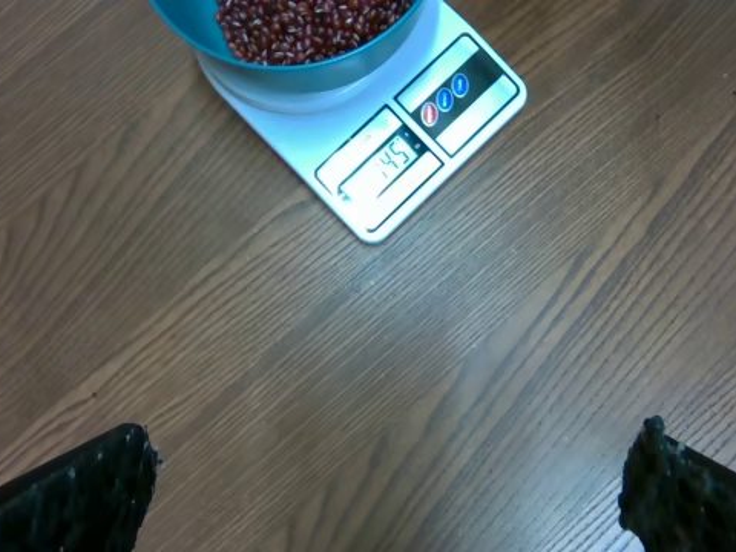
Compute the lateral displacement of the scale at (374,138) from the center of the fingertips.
left: 1.4 cm
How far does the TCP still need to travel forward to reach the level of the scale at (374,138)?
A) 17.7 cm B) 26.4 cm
B
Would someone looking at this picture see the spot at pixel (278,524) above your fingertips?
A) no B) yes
A
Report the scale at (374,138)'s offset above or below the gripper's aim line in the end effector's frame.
up: 1.0 cm
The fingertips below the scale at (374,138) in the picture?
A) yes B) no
A
